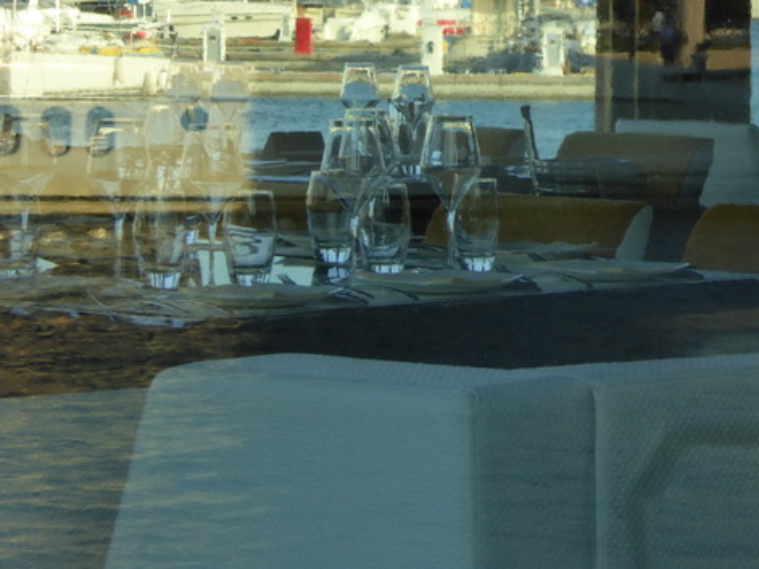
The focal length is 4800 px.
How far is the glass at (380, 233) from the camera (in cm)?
708.6
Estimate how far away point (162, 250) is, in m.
6.70
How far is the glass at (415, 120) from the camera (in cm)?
1044.5
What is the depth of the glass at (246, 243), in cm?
680.3
